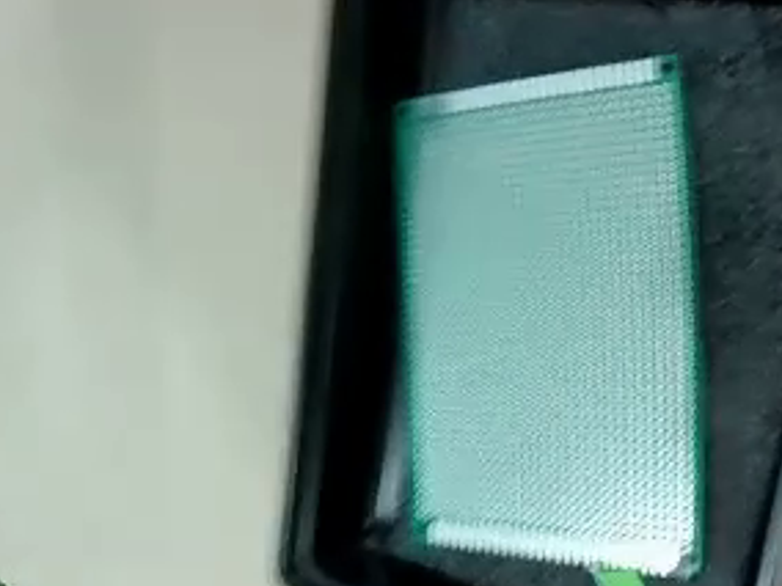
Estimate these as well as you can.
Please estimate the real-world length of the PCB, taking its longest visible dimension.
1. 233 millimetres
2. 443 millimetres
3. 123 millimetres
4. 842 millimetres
3
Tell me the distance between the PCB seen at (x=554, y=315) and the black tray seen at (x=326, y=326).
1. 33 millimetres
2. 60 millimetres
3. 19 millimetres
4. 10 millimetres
2
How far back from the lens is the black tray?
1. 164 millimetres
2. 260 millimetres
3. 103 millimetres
2
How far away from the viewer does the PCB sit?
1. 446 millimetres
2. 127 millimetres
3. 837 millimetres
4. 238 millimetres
4
